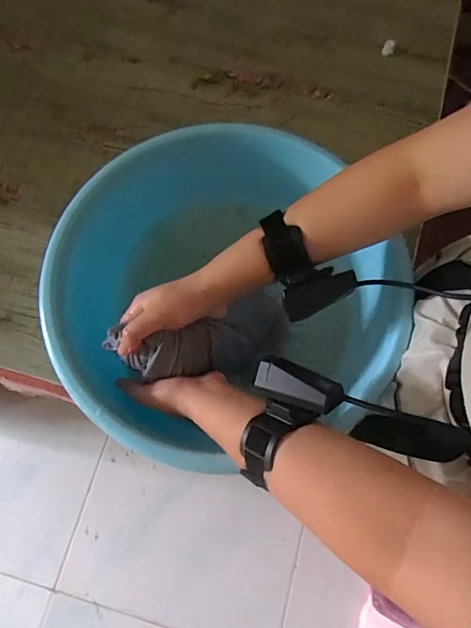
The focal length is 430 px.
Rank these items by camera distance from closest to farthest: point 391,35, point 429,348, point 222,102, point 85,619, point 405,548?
point 405,548 → point 429,348 → point 222,102 → point 391,35 → point 85,619

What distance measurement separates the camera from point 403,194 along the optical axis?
354 millimetres

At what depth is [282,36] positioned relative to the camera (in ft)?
2.730

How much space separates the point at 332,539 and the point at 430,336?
205mm

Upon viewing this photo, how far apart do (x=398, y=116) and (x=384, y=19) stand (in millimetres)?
260

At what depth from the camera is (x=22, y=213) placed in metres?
0.653

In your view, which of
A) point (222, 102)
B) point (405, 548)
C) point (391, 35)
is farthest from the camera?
point (391, 35)

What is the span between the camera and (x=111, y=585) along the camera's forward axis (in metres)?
1.234

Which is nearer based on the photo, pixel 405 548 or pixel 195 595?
pixel 405 548

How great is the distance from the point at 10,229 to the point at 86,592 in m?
1.088

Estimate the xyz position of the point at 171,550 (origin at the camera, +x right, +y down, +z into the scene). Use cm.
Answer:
(-18.5, 68.9, 125.2)

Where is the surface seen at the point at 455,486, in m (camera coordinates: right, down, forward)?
(0.188, 0.147, 0.368)

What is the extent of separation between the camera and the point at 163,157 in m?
0.503

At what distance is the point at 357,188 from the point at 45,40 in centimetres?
70.7

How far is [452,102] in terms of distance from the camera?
130.0 centimetres

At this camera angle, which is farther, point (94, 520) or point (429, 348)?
point (94, 520)

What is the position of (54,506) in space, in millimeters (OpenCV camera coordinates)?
(-545, 582, 1298)

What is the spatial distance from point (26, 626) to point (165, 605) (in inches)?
15.14

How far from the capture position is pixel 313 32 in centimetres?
84.1

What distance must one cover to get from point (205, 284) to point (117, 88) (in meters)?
0.537

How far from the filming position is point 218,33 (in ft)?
2.581

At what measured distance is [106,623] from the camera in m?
1.212

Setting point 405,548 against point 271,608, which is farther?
point 271,608
